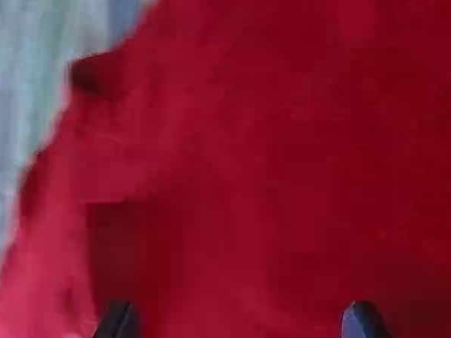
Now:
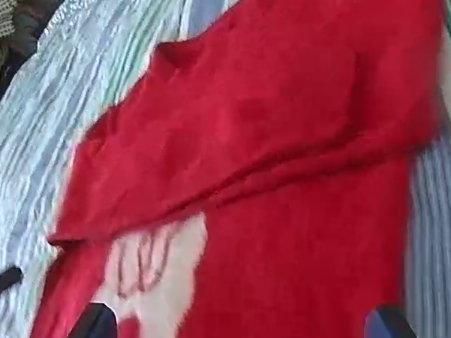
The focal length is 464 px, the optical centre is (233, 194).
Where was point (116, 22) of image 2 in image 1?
[31, 6]
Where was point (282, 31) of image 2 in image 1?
[261, 78]
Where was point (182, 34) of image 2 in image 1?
[101, 39]
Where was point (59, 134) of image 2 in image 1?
out of view
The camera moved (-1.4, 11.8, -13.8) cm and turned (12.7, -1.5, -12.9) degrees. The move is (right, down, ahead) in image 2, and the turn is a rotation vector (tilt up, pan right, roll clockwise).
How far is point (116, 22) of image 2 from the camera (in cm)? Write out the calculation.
Match in image 1: (31, 6)
Lens distortion: too large to triangulate
Depth by eye ≈ 78.5 cm
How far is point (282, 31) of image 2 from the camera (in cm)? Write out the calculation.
Match in image 1: (261, 78)
Lens distortion: too large to triangulate
Depth by eye ≈ 32.3 cm
